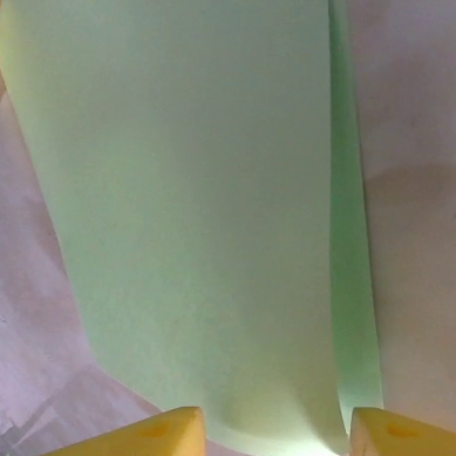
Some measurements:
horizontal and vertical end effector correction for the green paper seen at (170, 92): 0.021 m to the left, 0.062 m up
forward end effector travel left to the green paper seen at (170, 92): 0.025 m
